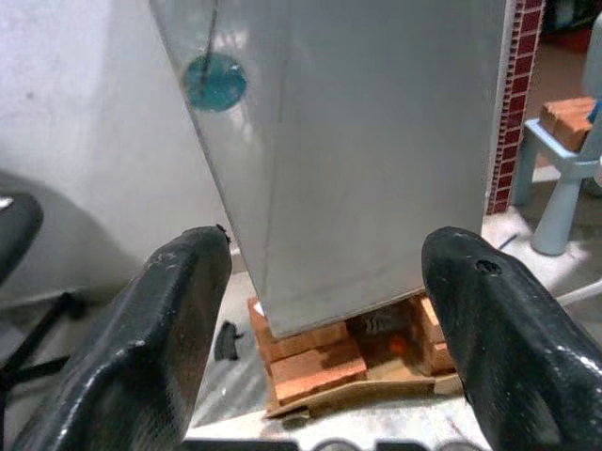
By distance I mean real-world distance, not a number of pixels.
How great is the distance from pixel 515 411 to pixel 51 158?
3.669 ft

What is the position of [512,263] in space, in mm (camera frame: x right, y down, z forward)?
(41, 7, 74)

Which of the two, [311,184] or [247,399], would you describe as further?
[247,399]

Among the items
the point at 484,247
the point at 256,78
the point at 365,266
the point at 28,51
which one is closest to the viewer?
the point at 484,247

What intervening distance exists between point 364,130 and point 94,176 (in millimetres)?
767

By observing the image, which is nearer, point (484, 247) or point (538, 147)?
point (484, 247)

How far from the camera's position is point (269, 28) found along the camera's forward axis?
44.0 cm

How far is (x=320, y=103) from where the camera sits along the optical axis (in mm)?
502

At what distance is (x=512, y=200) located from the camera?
1.193m

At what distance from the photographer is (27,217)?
847mm

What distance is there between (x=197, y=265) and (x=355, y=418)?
84.4cm

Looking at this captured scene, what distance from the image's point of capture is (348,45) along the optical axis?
1.548 ft

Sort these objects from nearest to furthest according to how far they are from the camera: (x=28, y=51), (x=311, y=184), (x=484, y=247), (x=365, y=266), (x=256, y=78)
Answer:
1. (x=484, y=247)
2. (x=256, y=78)
3. (x=311, y=184)
4. (x=365, y=266)
5. (x=28, y=51)

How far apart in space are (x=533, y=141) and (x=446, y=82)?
0.674 m

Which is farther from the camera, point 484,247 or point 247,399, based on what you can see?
point 247,399

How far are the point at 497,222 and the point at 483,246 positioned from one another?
1.221 metres

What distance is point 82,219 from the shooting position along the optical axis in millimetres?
1045

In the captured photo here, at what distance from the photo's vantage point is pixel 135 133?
0.941 meters

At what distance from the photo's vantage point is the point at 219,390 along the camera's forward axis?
91.6 centimetres

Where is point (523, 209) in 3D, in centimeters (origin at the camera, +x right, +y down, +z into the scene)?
(68.9, -5.2, 118.9)

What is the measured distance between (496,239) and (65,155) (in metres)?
1.187

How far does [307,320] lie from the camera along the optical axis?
2.426 ft

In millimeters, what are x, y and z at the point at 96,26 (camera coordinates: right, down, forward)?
(-445, -430, 814)
